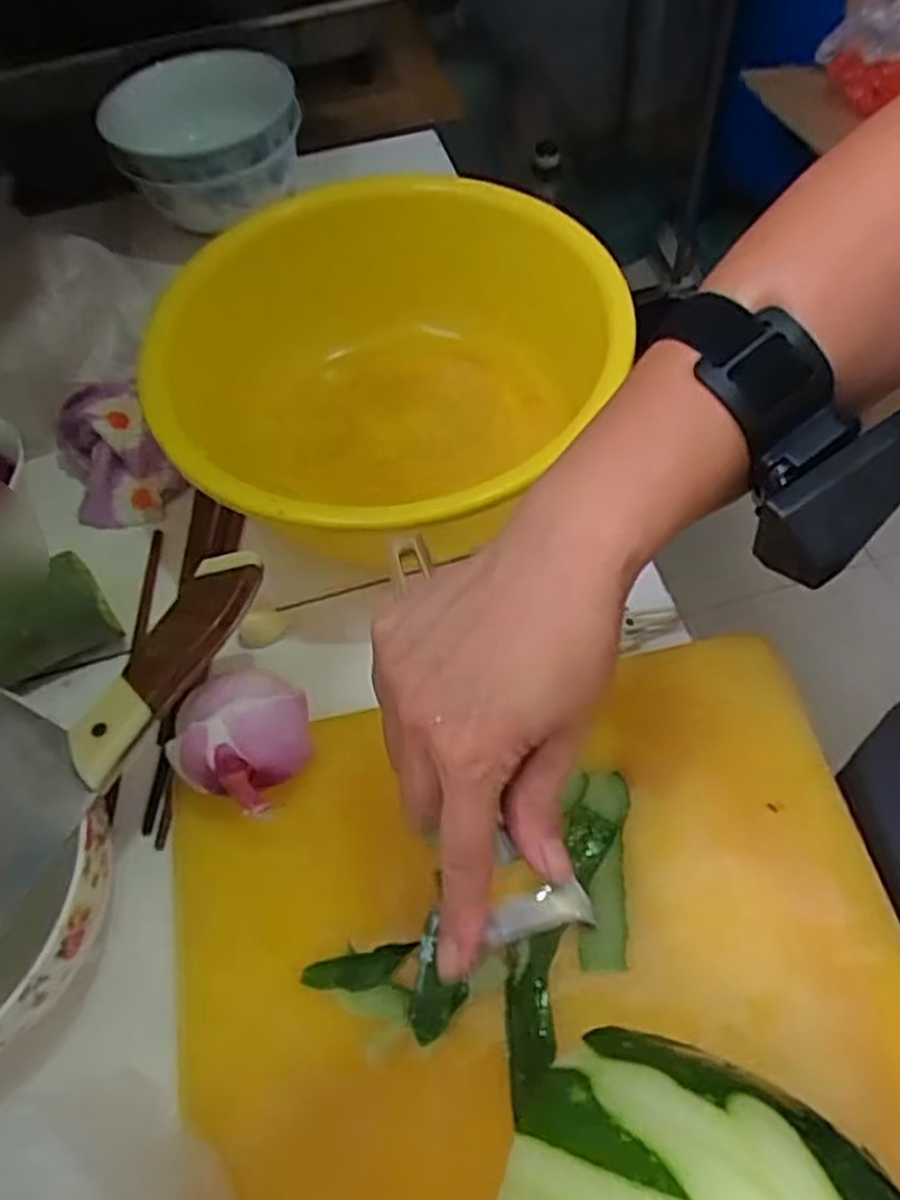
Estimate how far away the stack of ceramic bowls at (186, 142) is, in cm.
65.9
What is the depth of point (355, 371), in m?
0.466
